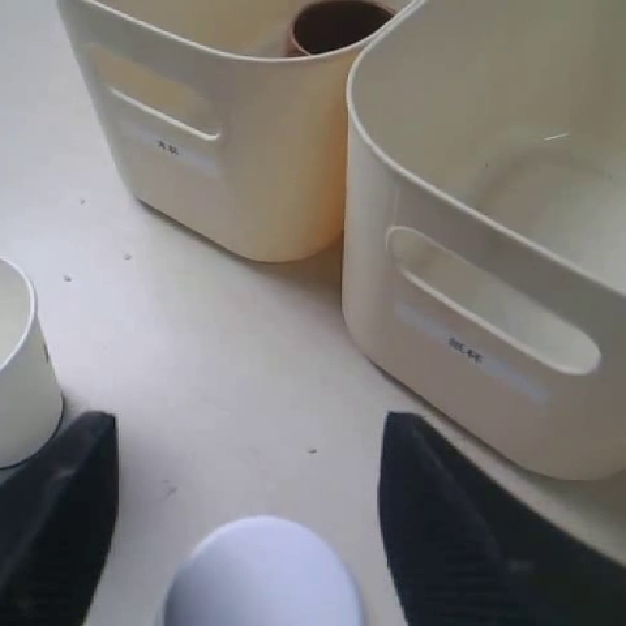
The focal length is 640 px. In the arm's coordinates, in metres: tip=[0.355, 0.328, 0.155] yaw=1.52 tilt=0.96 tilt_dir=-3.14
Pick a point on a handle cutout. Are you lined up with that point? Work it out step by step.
Handle cutout: pixel (444, 274)
Where the gripper would land if lowered straight down: (271, 606)
Gap right in the image ≈ 0.096 m
Gap up in the image ≈ 0.167 m
Image right, in the arm's axes = (cos(yaw), sin(yaw)) = (cos(1.52), sin(1.52)) = (0.051, 0.999)
Image up, in the arm's axes = (-sin(yaw), cos(yaw)) = (-0.999, 0.051)
Move = gap right × image right + gap up × image up = 0.096 × (0.051, 0.999) + 0.167 × (-0.999, 0.051) = (-0.162, 0.104) m
Goal = tip + move = (0.355, 0.328) + (-0.162, 0.104) = (0.193, 0.432) m
Distance to move = √((-0.162)² + 0.104²) = 0.193 m
Lined up (within 0.02 m)? 0.193 ≥ 0.02, so no
